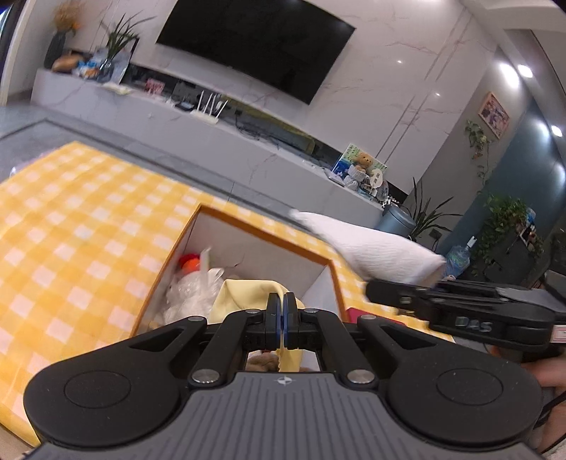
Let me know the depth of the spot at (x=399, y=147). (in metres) The depth is 1.919m.
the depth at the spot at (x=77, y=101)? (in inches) It's roughly 51.4in from the lens.
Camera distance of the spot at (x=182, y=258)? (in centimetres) Somewhere near 35.7cm.
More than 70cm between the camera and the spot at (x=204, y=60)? yes
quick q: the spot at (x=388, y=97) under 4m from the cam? yes
